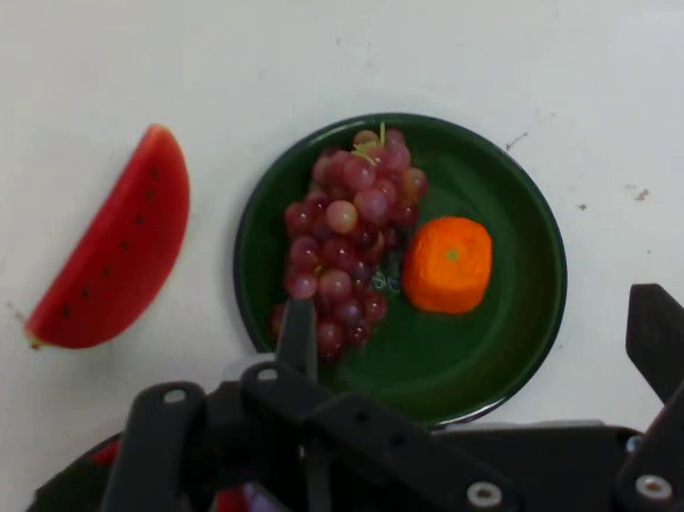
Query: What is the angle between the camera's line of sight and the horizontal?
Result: Approximately 72 degrees
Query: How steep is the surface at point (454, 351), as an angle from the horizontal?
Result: Approximately 7 degrees
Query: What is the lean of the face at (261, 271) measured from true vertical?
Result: Approximately 45 degrees
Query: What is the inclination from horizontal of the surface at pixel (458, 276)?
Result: Approximately 15 degrees
